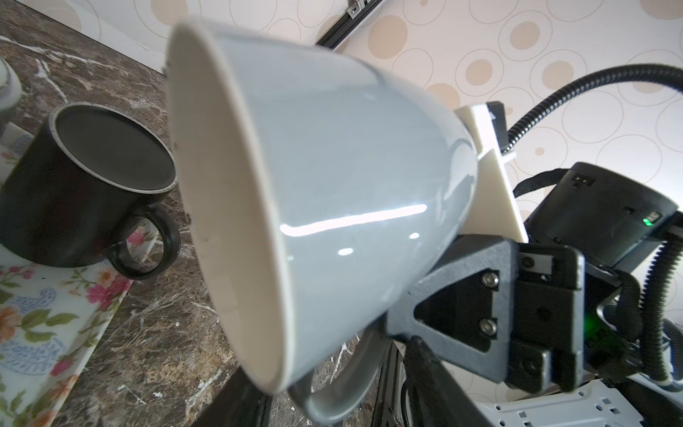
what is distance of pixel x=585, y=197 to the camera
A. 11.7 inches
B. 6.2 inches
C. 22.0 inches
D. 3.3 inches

B

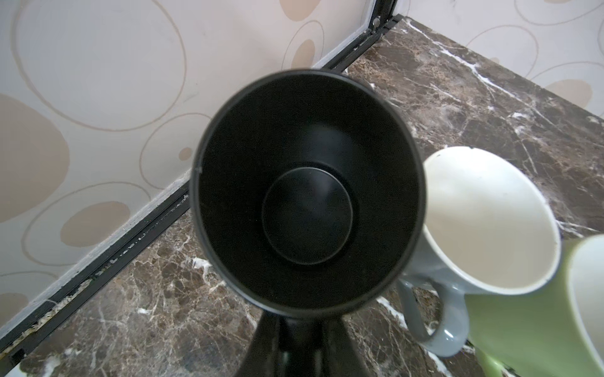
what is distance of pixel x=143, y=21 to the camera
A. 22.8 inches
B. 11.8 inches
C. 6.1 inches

C

